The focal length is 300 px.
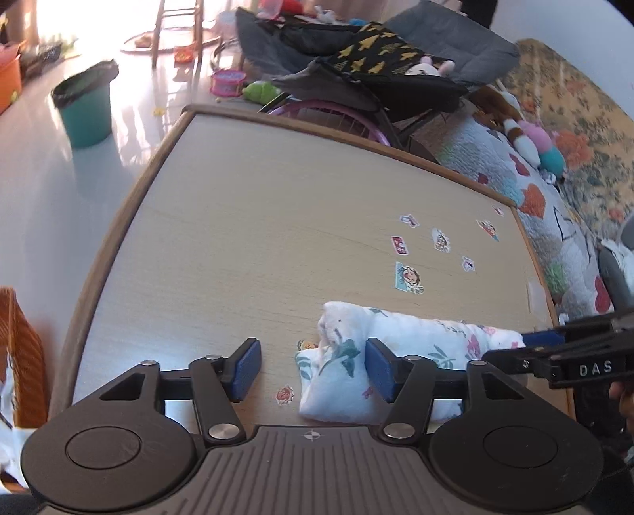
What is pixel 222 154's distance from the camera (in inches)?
10.63

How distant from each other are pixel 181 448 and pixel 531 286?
15.43 inches

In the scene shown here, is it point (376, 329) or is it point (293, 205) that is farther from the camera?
point (293, 205)

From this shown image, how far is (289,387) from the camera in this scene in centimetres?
17.5

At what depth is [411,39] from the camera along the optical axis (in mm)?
784

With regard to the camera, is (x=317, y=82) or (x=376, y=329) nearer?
(x=376, y=329)

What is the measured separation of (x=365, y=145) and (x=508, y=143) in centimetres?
83.6

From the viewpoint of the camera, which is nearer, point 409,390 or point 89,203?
point 409,390

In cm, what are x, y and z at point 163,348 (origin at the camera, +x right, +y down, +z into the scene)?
(-9.3, 4.6, 16.5)

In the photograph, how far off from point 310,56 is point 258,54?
0.246 meters

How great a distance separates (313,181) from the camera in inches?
11.10

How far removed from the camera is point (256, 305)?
0.198m

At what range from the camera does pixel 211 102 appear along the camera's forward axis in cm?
114.5

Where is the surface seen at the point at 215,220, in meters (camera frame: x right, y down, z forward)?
(-0.078, -0.043, 0.226)

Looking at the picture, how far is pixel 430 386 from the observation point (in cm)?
7.9

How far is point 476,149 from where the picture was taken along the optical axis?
78.2cm

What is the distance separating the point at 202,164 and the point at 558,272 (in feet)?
2.823

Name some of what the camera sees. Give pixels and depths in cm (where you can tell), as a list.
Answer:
- folded white garment (400, 349)
- wooden desk (254, 246): 22.4 cm
- teal bin (85, 107): 67.6 cm
